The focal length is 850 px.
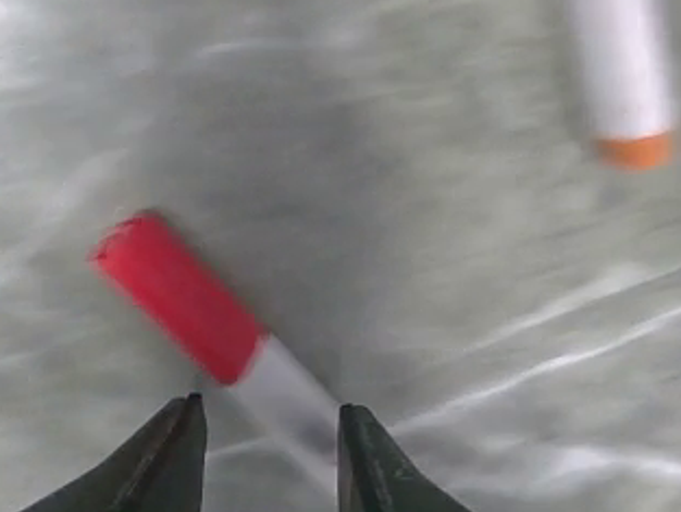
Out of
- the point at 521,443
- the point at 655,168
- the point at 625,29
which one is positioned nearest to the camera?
the point at 625,29

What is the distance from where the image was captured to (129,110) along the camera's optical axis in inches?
5.10

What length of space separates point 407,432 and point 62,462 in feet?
0.22

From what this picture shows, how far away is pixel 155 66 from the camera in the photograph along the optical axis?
0.418 ft

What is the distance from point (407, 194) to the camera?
0.471 ft

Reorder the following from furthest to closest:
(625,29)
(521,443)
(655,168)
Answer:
(521,443)
(655,168)
(625,29)

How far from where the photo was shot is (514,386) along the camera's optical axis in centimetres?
16.5

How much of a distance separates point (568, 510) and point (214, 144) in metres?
0.11

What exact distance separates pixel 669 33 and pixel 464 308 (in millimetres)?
56

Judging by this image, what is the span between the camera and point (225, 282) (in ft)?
0.47

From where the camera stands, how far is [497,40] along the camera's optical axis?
135 mm

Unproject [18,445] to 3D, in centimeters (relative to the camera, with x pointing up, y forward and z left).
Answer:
(-3.5, 15.2, 5.9)

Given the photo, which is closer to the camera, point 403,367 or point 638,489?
point 403,367

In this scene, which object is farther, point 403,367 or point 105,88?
point 403,367

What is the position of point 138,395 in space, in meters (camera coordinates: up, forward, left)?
(-0.025, 0.152, 0.037)

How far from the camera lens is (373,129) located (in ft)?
0.45

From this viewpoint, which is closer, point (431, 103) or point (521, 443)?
point (431, 103)

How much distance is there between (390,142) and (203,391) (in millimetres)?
56

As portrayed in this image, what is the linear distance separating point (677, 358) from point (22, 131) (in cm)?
12.7

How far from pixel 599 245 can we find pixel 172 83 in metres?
0.08

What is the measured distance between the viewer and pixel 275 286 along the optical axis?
14.7 centimetres

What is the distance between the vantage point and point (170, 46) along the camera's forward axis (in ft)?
0.42

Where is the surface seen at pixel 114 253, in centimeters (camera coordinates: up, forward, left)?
(0.0, 13.5, 3.6)
